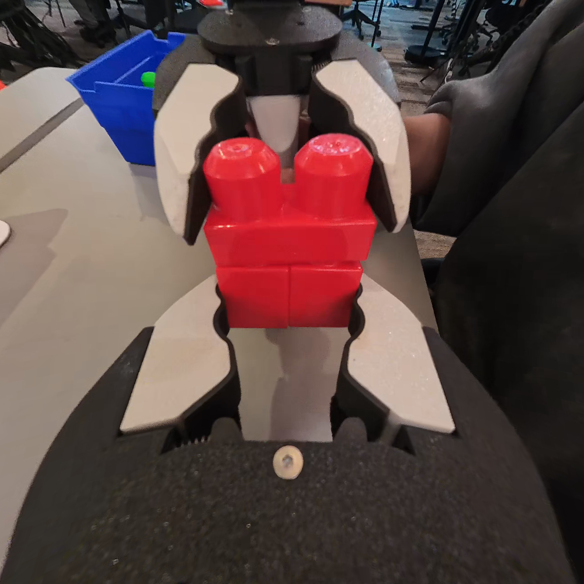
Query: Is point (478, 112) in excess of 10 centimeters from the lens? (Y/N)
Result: Y
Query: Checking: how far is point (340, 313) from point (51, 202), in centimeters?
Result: 41.2
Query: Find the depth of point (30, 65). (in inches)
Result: 81.4
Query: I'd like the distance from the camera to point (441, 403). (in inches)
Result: 2.5
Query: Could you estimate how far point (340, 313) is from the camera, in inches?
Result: 4.7
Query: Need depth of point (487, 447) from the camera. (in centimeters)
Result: 5.5
